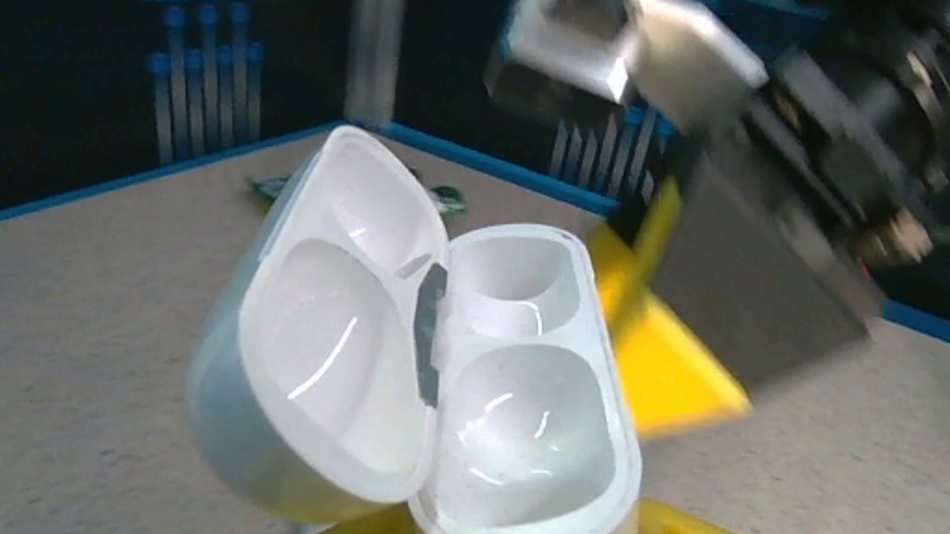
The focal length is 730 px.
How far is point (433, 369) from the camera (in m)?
0.07
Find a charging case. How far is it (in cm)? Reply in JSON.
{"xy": [381, 364], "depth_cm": 6.7}
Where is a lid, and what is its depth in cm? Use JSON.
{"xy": [310, 371], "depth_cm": 5.9}
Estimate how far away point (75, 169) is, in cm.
59.8
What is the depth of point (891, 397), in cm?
53.3
